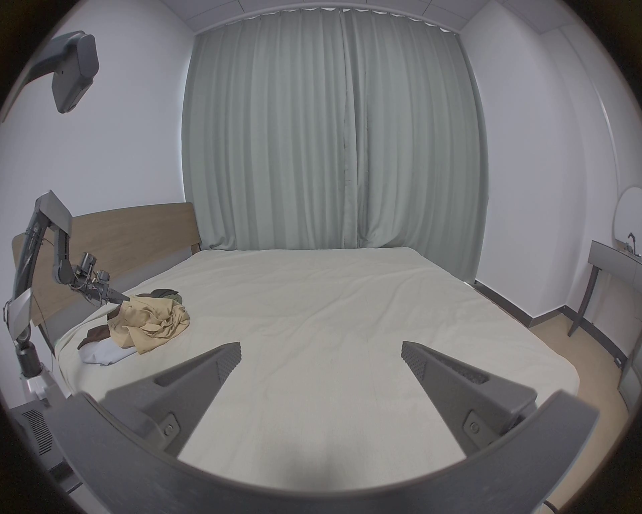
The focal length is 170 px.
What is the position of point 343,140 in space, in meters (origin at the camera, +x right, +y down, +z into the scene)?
(0.182, -0.920, 1.206)

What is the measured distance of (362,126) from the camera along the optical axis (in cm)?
112.6

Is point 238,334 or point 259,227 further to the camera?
point 259,227

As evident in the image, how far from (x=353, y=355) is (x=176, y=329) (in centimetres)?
59.5

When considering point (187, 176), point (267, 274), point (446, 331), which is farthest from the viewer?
point (187, 176)

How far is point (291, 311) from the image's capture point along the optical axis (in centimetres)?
61.1

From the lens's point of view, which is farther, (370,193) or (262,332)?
(370,193)

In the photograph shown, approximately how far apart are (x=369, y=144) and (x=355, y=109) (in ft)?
0.998

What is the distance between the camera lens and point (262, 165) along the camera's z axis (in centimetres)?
128.7

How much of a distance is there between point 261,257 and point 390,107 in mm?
1588

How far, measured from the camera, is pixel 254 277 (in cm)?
91.9

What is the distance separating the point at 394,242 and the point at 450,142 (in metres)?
1.034

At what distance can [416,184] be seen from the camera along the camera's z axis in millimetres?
1253

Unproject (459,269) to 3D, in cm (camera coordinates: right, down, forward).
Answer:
(137.1, 12.1, 142.0)

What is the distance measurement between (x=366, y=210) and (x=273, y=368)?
4.338 ft

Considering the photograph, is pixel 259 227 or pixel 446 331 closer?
pixel 446 331

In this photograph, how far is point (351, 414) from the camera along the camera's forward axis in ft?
0.858

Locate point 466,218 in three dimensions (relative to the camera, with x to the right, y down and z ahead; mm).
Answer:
(1325, -358, 1266)

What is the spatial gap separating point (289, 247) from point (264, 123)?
108.4 centimetres

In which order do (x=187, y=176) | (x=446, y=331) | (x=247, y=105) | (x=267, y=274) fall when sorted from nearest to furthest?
1. (x=446, y=331)
2. (x=267, y=274)
3. (x=247, y=105)
4. (x=187, y=176)

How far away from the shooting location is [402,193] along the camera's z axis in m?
1.269

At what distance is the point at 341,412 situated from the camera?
267 millimetres

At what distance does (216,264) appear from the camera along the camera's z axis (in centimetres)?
112.4
